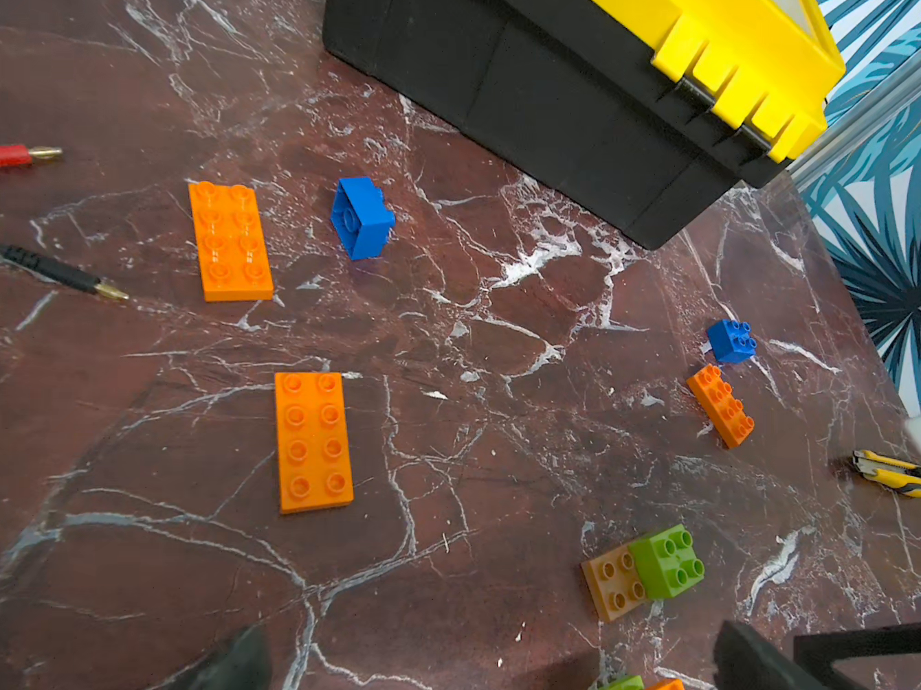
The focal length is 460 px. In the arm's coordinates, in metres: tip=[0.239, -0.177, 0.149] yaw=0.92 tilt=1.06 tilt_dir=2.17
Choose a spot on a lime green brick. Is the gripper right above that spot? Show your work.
Lime green brick: at (668, 565)
Going straight down, the gripper lands at: (333, 650)
Gap right in the image ≈ 0.178 m
Gap up in the image ≈ 0.041 m
Image right, in the arm's axes = (cos(yaw), sin(yaw)) = (cos(0.92), sin(0.92)) = (0.606, 0.796)
Image up, in the arm's axes = (-sin(yaw), cos(yaw)) = (-0.796, 0.606)
Move = gap right × image right + gap up × image up = 0.178 × (0.606, 0.796) + 0.041 × (-0.796, 0.606) = (0.075, 0.167) m
New position = tip + move = (0.239, -0.177) + (0.075, 0.167) = (0.314, -0.010) m
Length of the move = √(0.075² + 0.167²) = 0.183 m
Lined up (within 0.02 m)? 0.183 ≥ 0.02, so no
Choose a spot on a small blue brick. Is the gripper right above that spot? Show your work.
Small blue brick: at (361, 216)
Going straight down, the gripper lands at: (333, 650)
Gap right in the image ≈ -0.025 m (as if seen from straight overhead; perspective puts the point's pixel right of the landing spot)
Gap up in the image ≈ 0.203 m
Image right, in the arm's axes = (cos(yaw), sin(yaw)) = (cos(0.92), sin(0.92)) = (0.606, 0.796)
Image up, in the arm's axes = (-sin(yaw), cos(yaw)) = (-0.796, 0.606)
Move = gap right × image right + gap up × image up = -0.025 × (0.606, 0.796) + 0.203 × (-0.796, 0.606) = (-0.177, 0.103) m
New position = tip + move = (0.239, -0.177) + (-0.177, 0.103) = (0.062, -0.074) m
Length of the move = √((-0.177)² + 0.103²) = 0.205 m
Lined up (within 0.02 m)? 0.205 ≥ 0.02, so no
